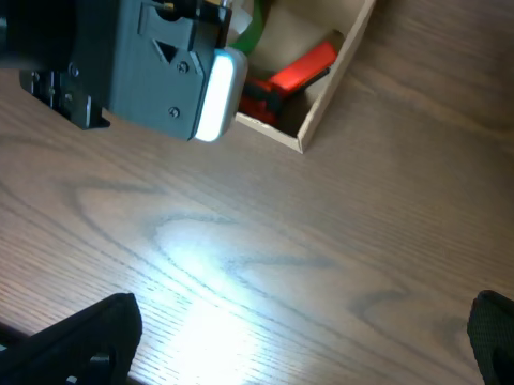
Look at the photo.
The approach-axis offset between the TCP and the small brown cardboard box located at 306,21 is 33.1 centimeters.
